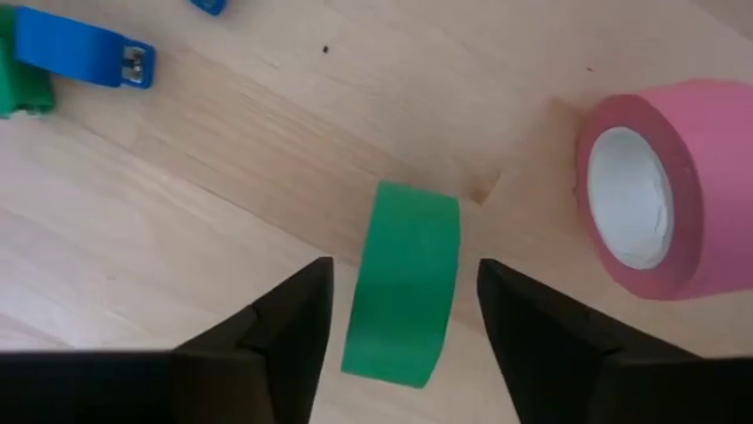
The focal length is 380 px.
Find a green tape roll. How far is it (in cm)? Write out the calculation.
Location: (404, 283)
Endpoints: (358, 276), (453, 294)
Span in pixels = √((453 - 358)² + (294 - 276)²) = 97 px
Real span ≈ 2.3 cm
Distance from the camera = focal length × real span / span in pixels = 380 × 2.3 / 97 = 9.0 cm
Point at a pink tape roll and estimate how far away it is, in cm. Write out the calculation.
Location: (647, 193)
Endpoints: (664, 87), (664, 299)
Span in pixels = 299 - 87 = 212 px
Real span ≈ 5.7 cm
Distance from the camera = focal length × real span / span in pixels = 380 × 5.7 / 212 = 10.2 cm
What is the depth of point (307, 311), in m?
0.076
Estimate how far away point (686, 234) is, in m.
0.090
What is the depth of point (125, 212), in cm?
15.3
